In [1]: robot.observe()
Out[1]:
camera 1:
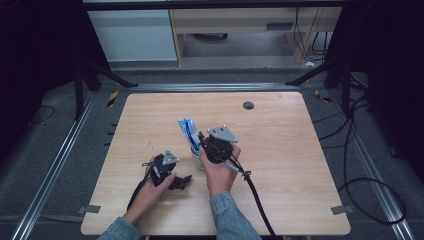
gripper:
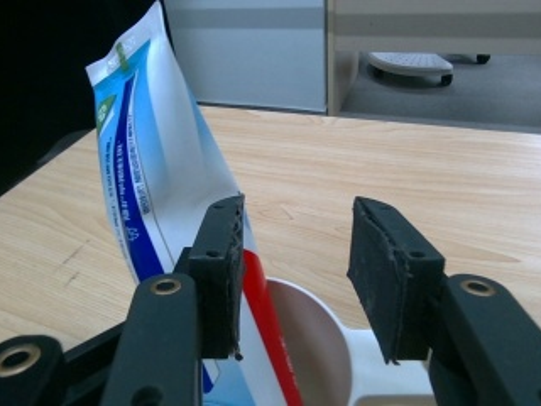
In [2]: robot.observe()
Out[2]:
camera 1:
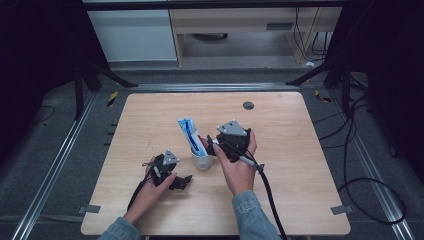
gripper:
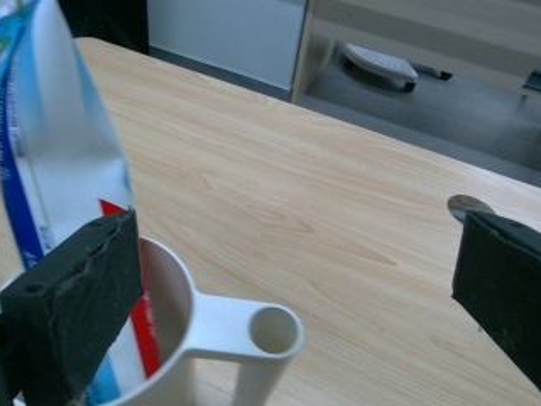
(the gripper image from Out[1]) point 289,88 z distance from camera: 154.1cm
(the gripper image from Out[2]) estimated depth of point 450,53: 125.5cm
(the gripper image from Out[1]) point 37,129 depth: 134.0cm
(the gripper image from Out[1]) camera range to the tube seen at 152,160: 11.9cm
